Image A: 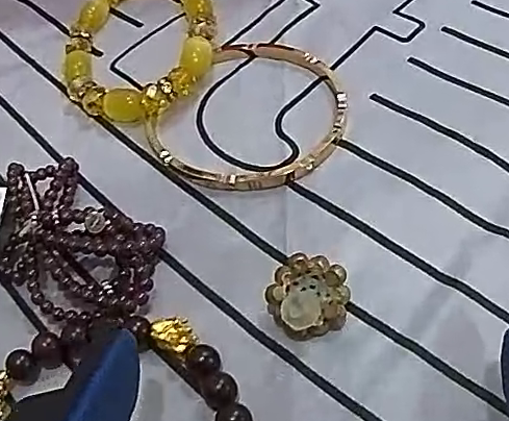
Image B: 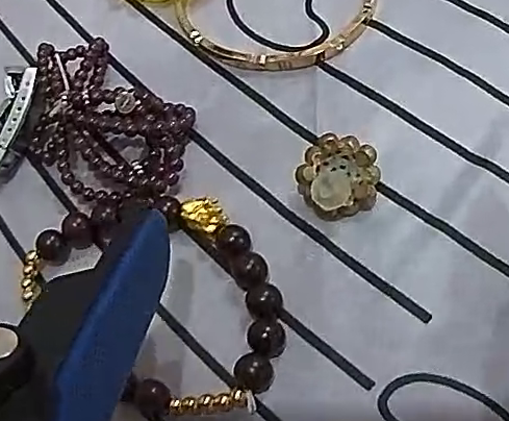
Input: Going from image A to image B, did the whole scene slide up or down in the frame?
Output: up
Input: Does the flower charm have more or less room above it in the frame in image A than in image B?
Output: more
